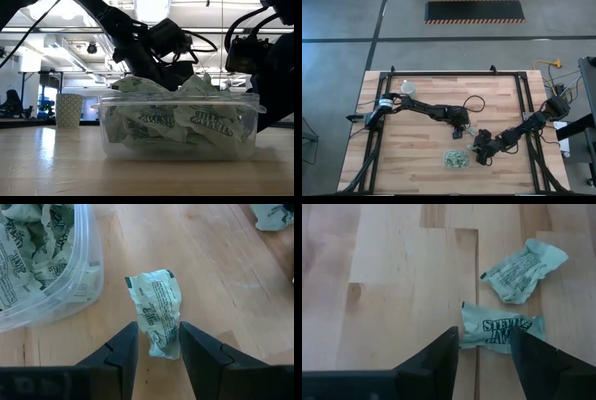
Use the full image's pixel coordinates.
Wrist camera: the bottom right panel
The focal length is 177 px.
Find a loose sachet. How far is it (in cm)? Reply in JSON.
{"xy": [496, 330], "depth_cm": 10.7}
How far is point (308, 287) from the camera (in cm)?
11.5
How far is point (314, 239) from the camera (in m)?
0.123
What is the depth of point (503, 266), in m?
0.121
